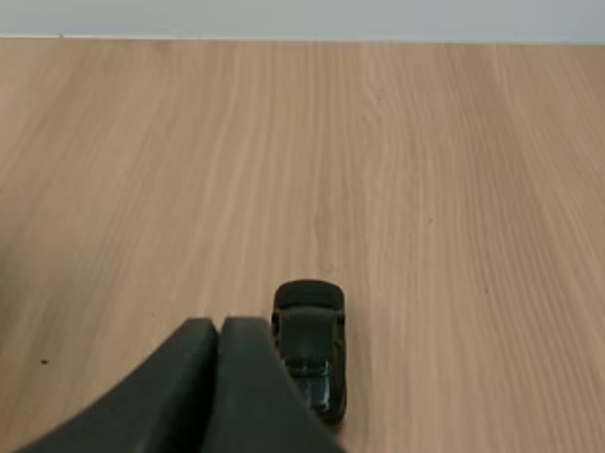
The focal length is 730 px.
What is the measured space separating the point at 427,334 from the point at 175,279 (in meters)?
0.107

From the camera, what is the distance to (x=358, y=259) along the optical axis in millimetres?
321

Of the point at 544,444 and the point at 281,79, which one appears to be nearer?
the point at 544,444

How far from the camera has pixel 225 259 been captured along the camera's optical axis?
32.1 centimetres

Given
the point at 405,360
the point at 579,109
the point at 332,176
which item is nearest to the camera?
the point at 405,360

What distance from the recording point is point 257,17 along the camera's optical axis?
46.8cm

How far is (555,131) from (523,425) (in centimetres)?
19.3

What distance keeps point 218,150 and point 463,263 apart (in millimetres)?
144

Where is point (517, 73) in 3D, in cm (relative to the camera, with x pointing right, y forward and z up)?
(13.3, 44.2, 9.5)

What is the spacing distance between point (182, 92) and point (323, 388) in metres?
0.242

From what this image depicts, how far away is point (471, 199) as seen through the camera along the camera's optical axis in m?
0.352

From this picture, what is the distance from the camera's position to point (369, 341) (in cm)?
28.6

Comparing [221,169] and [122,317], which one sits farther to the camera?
[221,169]

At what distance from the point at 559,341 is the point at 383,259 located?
79 millimetres

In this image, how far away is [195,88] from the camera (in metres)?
0.432

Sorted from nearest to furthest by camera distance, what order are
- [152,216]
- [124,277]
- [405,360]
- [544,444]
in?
[544,444] → [405,360] → [124,277] → [152,216]

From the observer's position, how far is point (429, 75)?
441 mm

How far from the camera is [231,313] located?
29.7 cm

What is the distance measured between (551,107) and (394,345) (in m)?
0.204

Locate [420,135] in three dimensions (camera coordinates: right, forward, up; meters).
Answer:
(0.064, 0.393, 0.050)

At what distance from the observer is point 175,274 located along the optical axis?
315 millimetres

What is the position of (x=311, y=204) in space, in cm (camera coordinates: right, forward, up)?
(0.4, 34.9, 1.1)

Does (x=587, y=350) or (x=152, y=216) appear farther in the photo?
(x=152, y=216)
